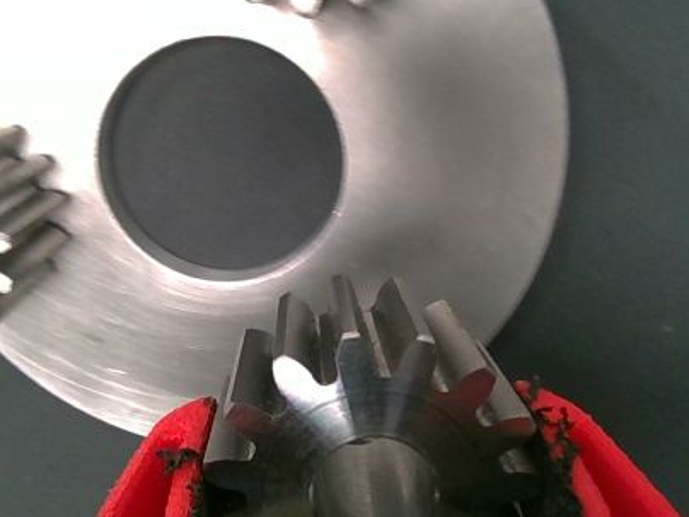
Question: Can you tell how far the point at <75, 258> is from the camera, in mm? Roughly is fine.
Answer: Around 141 mm.

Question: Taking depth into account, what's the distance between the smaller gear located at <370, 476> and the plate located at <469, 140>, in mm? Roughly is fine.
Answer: Straight line: 76 mm.

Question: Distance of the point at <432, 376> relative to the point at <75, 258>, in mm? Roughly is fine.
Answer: approx 94 mm

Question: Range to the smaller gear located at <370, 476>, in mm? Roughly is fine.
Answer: Depth: 82 mm.

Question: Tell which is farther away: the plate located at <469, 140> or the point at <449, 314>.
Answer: Farther: the plate located at <469, 140>

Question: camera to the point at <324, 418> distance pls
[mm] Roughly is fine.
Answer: 79 mm from the camera.

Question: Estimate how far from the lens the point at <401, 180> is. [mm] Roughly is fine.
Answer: Around 136 mm.

